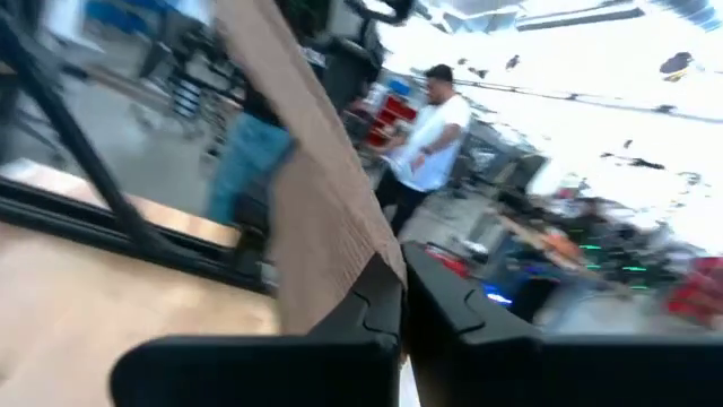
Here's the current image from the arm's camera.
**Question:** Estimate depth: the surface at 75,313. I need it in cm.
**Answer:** Its depth is about 37.1 cm.

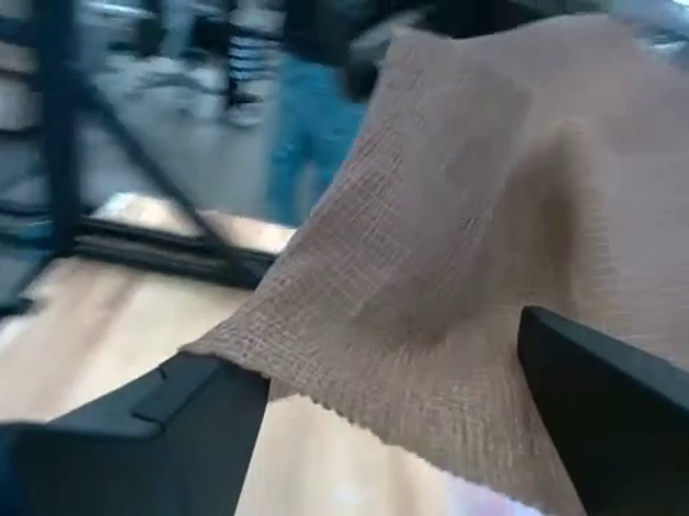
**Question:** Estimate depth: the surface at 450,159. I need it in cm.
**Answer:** Its depth is about 11.9 cm.

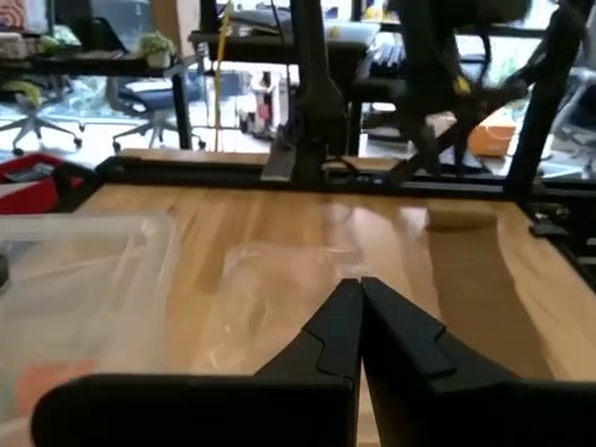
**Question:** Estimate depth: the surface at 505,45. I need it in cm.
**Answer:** Its depth is about 287.8 cm.

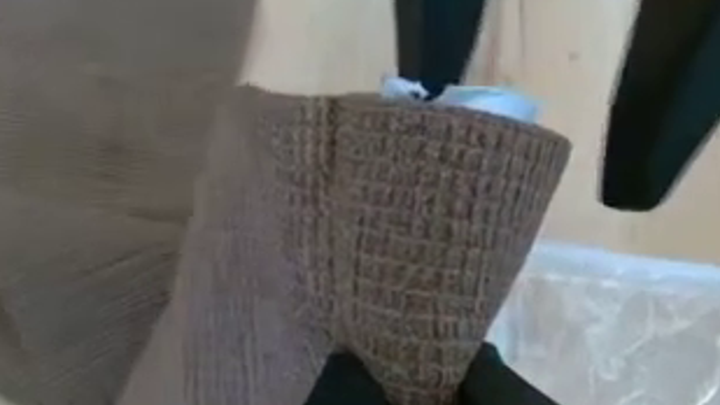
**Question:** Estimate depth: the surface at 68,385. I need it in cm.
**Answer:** Its depth is about 20.8 cm.

